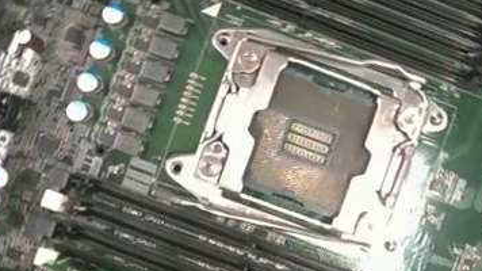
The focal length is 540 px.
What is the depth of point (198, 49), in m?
0.220
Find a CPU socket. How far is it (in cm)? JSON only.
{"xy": [312, 132], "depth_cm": 21.9}
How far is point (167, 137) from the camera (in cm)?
22.1
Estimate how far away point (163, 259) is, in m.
0.217
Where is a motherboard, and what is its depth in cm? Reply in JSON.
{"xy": [230, 107], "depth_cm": 21.7}
